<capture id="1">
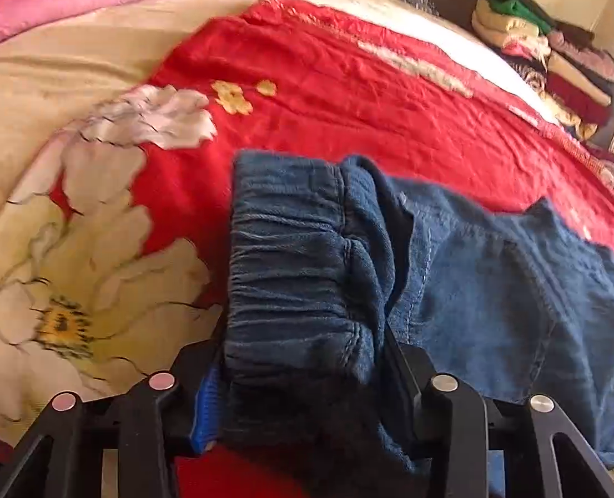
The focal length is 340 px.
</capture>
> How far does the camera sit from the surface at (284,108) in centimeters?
25
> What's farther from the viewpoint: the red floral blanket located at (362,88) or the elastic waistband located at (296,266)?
red floral blanket
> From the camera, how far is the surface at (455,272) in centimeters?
16
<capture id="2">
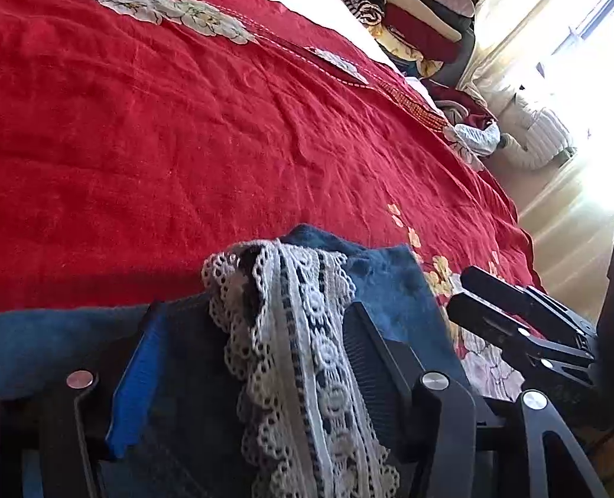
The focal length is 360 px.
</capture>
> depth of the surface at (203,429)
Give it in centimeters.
11
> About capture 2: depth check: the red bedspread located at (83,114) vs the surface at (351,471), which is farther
red bedspread located at (83,114)
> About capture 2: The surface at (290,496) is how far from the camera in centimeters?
9
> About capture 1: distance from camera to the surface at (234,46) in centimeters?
26
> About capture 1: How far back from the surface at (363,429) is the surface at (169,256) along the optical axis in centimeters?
4
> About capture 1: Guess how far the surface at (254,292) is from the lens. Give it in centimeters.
10
